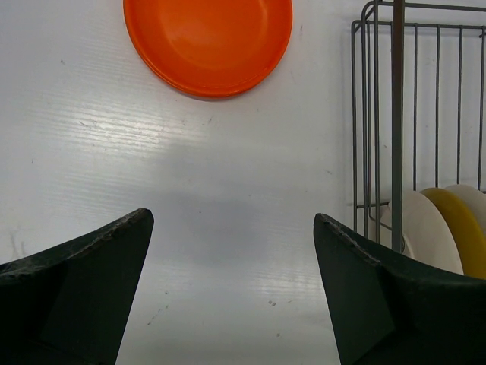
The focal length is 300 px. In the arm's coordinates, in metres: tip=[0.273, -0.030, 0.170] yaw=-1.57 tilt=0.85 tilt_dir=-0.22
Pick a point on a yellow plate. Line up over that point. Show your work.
Yellow plate: pixel (466, 231)
Spot straight below the gripper: (199, 192)
Offset right in the image ≈ 0.198 m
Offset up in the image ≈ -0.024 m
Image right, in the arm's axes = (cos(yaw), sin(yaw)) = (cos(-1.57), sin(-1.57)) = (0.001, -1.000)
Image up, in the arm's axes = (-sin(yaw), cos(yaw)) = (1.000, 0.001)
Move = offset right · image right + offset up · image up = 0.198 · (0.001, -1.000) + (-0.024) · (1.000, 0.001) = (-0.024, -0.198) m
Target = tip + move = (0.273, -0.030) + (-0.024, -0.198) = (0.249, -0.228) m
Distance to move = √((-0.024)² + (-0.198)²) = 0.199 m
Lined up before the move (within 0.02 m)? 0.199 ≥ 0.02, so no
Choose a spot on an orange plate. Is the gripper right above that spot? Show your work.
Orange plate: pixel (213, 49)
Spot straight below the gripper: (199, 192)
Offset right in the image ≈ 0.011 m
Offset up in the image ≈ 0.138 m
Image right, in the arm's axes = (cos(yaw), sin(yaw)) = (cos(-1.57), sin(-1.57)) = (0.001, -1.000)
Image up, in the arm's axes = (-sin(yaw), cos(yaw)) = (1.000, 0.001)
Move = offset right · image right + offset up · image up = 0.011 · (0.001, -1.000) + 0.138 · (1.000, 0.001) = (0.138, -0.011) m
Target = tip + move = (0.273, -0.030) + (0.138, -0.011) = (0.411, -0.041) m
Distance to move = √(0.138² + (-0.011)²) = 0.138 m
Lined up (within 0.02 m)? 0.138 ≥ 0.02, so no
